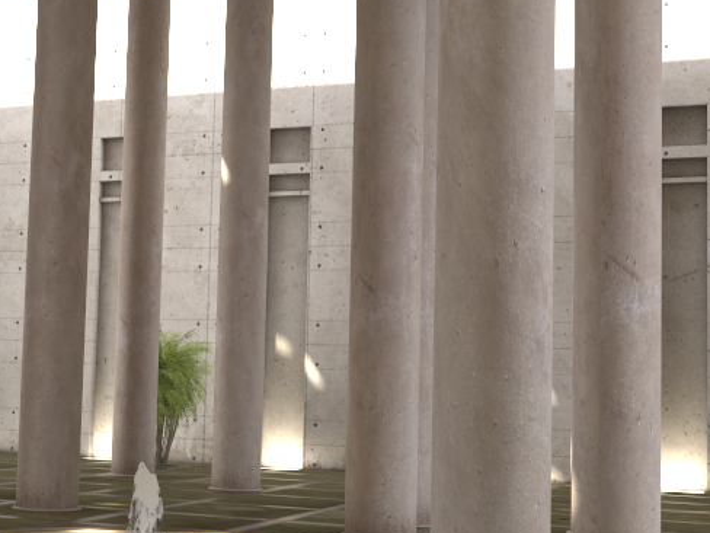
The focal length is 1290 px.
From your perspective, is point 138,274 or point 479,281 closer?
point 479,281

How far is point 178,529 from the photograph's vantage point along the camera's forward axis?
14271 millimetres

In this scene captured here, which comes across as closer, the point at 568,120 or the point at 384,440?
the point at 384,440

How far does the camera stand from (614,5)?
12595 millimetres

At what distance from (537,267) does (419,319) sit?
595 centimetres

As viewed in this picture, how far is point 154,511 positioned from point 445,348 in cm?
474

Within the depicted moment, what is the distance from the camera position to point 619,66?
41.1 ft

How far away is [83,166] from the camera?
16456mm

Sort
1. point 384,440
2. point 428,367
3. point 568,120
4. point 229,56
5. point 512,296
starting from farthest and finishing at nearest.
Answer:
point 568,120 > point 229,56 > point 428,367 > point 384,440 > point 512,296

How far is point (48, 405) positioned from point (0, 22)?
17264 millimetres

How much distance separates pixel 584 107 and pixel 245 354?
370 inches

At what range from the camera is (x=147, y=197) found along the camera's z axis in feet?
76.9

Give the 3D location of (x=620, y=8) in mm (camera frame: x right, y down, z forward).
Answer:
(2480, -2434, 12584)

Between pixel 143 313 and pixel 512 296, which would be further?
pixel 143 313

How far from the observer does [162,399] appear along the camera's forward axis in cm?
2651

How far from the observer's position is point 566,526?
55.1 ft

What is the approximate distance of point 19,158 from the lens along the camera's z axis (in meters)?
30.2

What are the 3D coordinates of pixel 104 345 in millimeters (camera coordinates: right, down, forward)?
(-5755, 1823, 29211)

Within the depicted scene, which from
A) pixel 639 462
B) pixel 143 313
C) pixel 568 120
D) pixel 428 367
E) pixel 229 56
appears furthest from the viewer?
pixel 568 120

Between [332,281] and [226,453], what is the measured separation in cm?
767

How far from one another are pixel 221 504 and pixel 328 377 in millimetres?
9659

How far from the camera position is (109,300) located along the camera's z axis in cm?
2928

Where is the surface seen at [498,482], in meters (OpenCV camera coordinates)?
(0.92, 1.41, 8.56)
